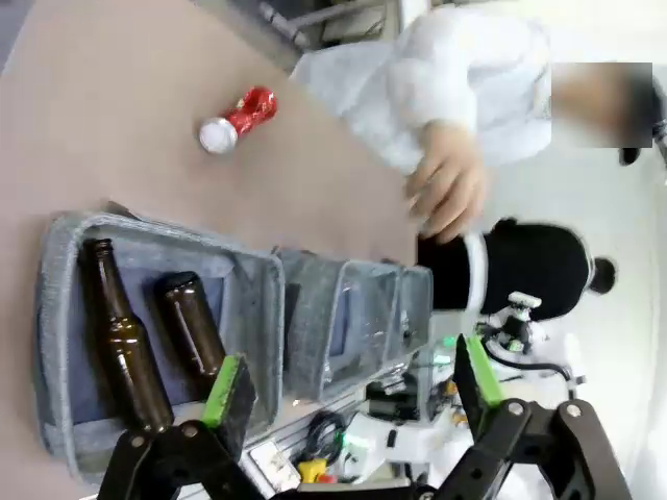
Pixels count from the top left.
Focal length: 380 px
> From where this photo was taken, how far away is point [207, 91] in centimeters?
44.1 cm
> From where this photo was taken, how far away is point [491, 382] in centimeters?
11.0 cm
> From where this photo was taken, how far away is point [390, 168] in centimeters?
103.2 cm
> From where this photo was taken, how far away is point [36, 293] in centimeters?
25.2 cm
> From where this photo was taken, how far away is point [152, 379] in centimeters?
31.8 cm
